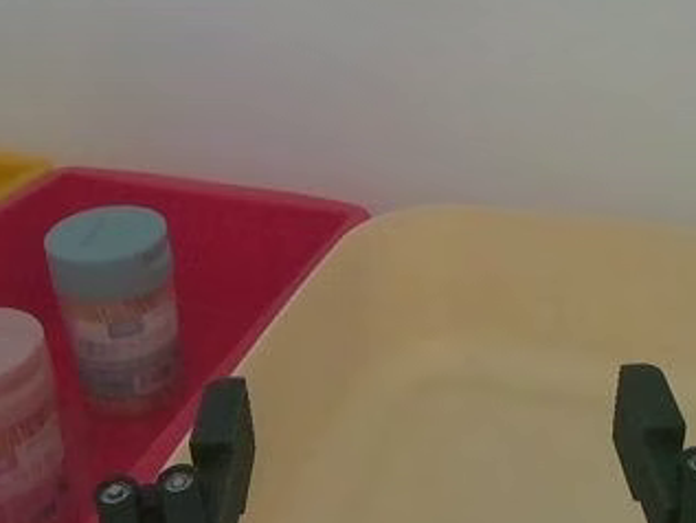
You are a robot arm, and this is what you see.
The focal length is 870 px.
Check: the spot at x=110, y=150 nearer than 9.3 inches to camera?
No.
If I'm looking through this camera, how far away is the spot at x=3, y=488? I need it in inches.
It's roughly 11 inches from the lens.
What's the depth to the spot at x=328, y=115? I need it in inches.
The spot at x=328, y=115 sits about 17 inches away.
How big is the depth gap between the spot at x=40, y=280 and the spot at x=681, y=390? I need it in inches.
The spot at x=40, y=280 is farther by 2 inches.
Please report the distance between the lens and the spot at x=519, y=394. I need it in inches.
About 15 inches from the camera.
How far from the camera would you say the spot at x=418, y=352 is? I need it in inches.
About 16 inches from the camera.
